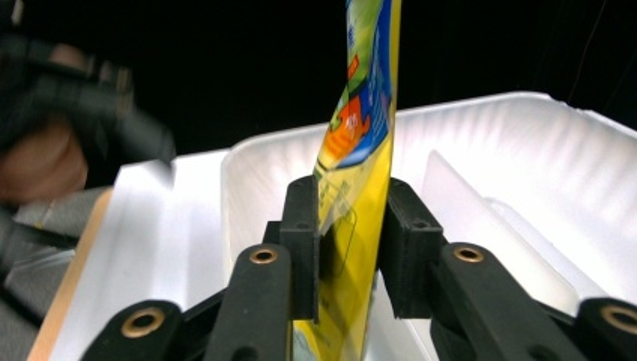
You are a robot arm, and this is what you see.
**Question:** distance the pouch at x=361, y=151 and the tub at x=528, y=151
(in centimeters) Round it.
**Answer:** 22 cm

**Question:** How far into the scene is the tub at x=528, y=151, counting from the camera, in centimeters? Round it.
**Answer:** 25 cm

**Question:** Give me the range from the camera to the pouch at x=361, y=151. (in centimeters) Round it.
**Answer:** 8 cm

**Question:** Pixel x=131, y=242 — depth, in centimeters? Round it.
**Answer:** 27 cm

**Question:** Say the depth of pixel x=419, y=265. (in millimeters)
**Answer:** 76 mm

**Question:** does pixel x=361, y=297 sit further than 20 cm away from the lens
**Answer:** no

